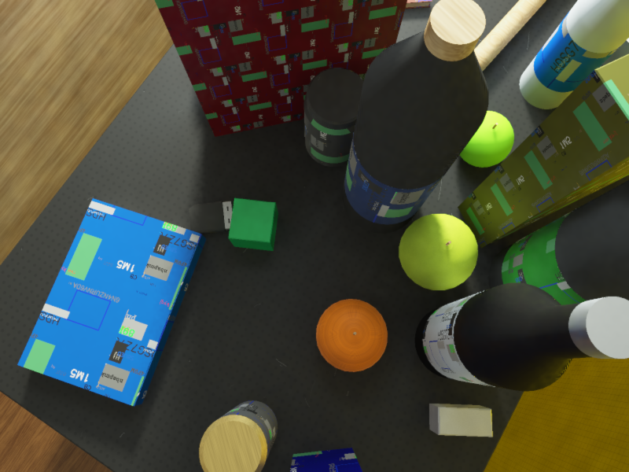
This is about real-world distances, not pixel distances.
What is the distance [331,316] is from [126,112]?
0.35m

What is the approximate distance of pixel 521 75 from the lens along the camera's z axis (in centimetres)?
60.9

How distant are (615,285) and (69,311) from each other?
0.49m

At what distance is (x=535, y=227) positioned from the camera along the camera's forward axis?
1.860ft

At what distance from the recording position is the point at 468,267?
0.49 m

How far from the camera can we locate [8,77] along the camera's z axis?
2.113ft

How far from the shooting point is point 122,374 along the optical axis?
0.50 meters

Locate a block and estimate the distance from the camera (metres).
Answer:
[460, 420], 0.481 metres

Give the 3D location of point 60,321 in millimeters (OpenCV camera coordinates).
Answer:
(-261, 88, 515)

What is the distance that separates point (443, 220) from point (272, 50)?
23.0 centimetres

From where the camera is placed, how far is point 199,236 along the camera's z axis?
0.54 m

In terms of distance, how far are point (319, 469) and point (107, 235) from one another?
1.052 ft

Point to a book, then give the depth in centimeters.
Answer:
[114, 303], 51.9 centimeters

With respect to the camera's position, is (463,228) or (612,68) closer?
(612,68)

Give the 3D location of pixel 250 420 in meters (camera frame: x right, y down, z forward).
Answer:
(-0.050, 0.145, 0.394)

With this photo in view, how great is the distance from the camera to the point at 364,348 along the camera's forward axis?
1.551ft

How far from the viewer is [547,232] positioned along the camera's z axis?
42.8 centimetres

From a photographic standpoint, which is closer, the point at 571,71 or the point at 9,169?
the point at 571,71

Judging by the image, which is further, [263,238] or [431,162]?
[263,238]

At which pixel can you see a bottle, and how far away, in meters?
(519, 336), 0.313 meters
